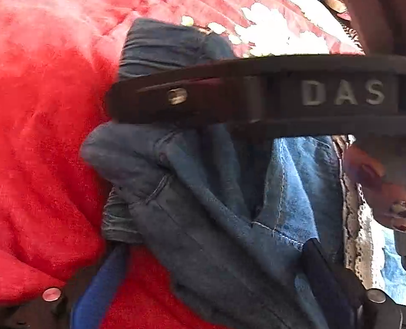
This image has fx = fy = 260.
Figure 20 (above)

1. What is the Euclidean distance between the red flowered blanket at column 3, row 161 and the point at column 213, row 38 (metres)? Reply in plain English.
The distance separating the red flowered blanket at column 3, row 161 and the point at column 213, row 38 is roughly 0.108 metres.
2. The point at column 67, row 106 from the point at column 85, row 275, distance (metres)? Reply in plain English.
Taking depth into account, the point at column 67, row 106 and the point at column 85, row 275 are 0.079 metres apart.
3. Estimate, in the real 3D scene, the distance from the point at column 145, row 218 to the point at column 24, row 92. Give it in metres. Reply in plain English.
The straight-line distance between the point at column 145, row 218 and the point at column 24, row 92 is 0.092 metres.
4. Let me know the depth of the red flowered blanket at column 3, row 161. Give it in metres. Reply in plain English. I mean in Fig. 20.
Seen from the camera, the red flowered blanket at column 3, row 161 lies at a depth of 0.089 metres.
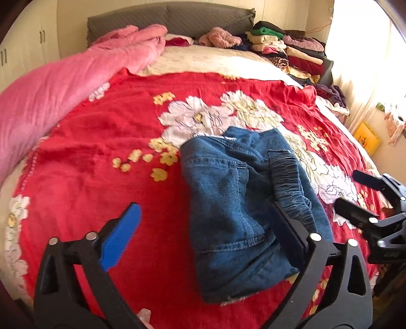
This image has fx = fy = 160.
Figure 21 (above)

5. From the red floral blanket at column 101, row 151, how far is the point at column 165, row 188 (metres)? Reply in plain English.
The point at column 165, row 188 lies at a distance from the red floral blanket at column 101, row 151 of about 0.134 metres.
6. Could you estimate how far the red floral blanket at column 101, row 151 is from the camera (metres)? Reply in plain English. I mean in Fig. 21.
The estimated depth of the red floral blanket at column 101, row 151 from the camera is 0.222 metres.
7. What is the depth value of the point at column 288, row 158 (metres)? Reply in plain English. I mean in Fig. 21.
From the lens, the point at column 288, row 158 is about 0.158 metres away.
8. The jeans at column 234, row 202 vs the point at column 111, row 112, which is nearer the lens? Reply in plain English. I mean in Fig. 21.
Weighing the jeans at column 234, row 202 against the point at column 111, row 112 for camera distance, the nearer is the jeans at column 234, row 202.
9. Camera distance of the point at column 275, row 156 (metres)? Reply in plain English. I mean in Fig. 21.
The estimated depth of the point at column 275, row 156 from the camera is 0.170 metres.
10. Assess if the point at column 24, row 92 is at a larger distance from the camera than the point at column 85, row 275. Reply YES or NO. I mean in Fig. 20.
YES
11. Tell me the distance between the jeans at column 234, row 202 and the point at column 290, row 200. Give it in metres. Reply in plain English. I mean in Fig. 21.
Going straight from the jeans at column 234, row 202 to the point at column 290, row 200 covers 0.061 metres.
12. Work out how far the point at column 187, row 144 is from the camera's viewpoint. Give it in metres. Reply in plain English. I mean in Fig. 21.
The point at column 187, row 144 is at a depth of 0.196 metres.
